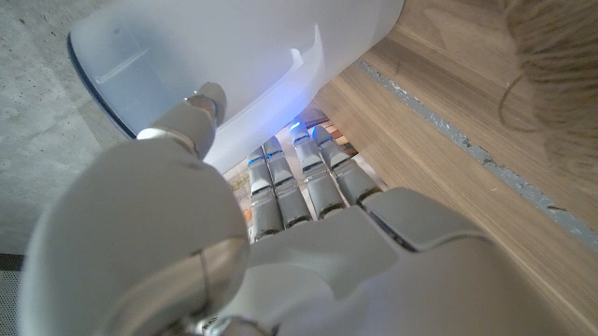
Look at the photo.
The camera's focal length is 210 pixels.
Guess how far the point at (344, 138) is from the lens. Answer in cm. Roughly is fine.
Maybe 59 cm.
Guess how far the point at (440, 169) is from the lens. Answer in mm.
Roughly 292 mm from the viewpoint.
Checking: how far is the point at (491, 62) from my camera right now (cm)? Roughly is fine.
The point at (491, 62) sits about 17 cm away.
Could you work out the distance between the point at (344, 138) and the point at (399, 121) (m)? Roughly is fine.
About 0.27 m apart.
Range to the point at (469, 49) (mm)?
It's 175 mm away.
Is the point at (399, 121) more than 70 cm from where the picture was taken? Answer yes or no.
no
